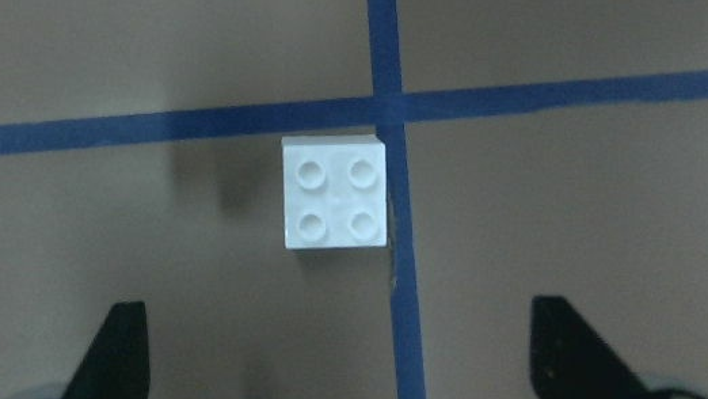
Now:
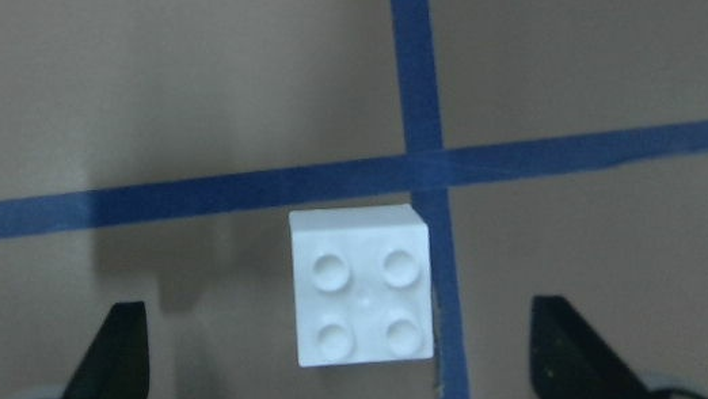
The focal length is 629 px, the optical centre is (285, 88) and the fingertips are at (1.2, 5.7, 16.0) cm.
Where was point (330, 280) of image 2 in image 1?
[310, 181]
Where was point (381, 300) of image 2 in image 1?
[348, 198]
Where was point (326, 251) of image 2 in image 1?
[308, 159]
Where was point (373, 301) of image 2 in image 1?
[342, 199]
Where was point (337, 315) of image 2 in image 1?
[315, 208]
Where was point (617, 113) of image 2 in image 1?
[536, 70]
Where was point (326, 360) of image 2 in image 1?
[305, 243]
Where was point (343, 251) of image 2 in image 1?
[322, 160]
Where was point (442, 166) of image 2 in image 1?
[401, 106]
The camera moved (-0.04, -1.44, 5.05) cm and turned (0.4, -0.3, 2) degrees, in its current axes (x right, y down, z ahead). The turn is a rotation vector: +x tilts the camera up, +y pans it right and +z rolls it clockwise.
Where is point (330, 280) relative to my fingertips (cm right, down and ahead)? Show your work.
In image 1: (310, 181)
Lens distortion: small
With the camera's turn undone = (310, 181) rotated by (-0.4, 0.3, -2) degrees = (317, 185)
Disparity in y = 185 - 280 = -95 px
Pixels from centre = 185 - 88 = 97 px
Depth = (focal length * move down - pixels from centre * move ahead) / disparity = (629 * (-1.44) - 97 * 5.05) / (-95) = (-905.76 - 489.85) / (-95) = -1395.61 / (-95) = 14.7 cm
Right of the camera = (x - centre x) * depth / focal length = (330 - 285) * 14.7 / 629 = 1.1 cm
Down from the camera = (y - centre y) * depth / focal length = (280 - 88) * 14.7 / 629 = 4.5 cm
From the fingertips = (right, down, depth) - fingertips = (1.1, 4.5, 14.7) - (1.2, 5.7, 16.0) = (-0.1, -1.2, -1.3) cm
Between the fingers? maybe
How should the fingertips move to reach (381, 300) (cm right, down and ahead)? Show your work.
In image 1: (348, 198)
Lens distortion: small
With the camera's turn undone = (348, 198) rotated by (-0.4, 0.3, -2) degrees = (355, 200)
Disparity in y = 200 - 300 = -100 px
Pixels from centre = 200 - 88 = 112 px
Depth = (focal length * move down - pixels from centre * move ahead) / disparity = (629 * (-1.44) - 112 * 5.05) / (-100) = (-905.76 - 565.6) / (-100) = -1471.36 / (-100) = 14.7 cm
Right of the camera = (x - centre x) * depth / focal length = (381 - 285) * 14.7 / 629 = 2.2 cm
Down from the camera = (y - centre y) * depth / focal length = (300 - 88) * 14.7 / 629 = 5.0 cm
From the fingertips = (right, down, depth) - fingertips = (2.2, 5.0, 14.7) - (1.2, 5.7, 16.0) = (1.0, -0.7, -1.3) cm
Between the fingers? yes
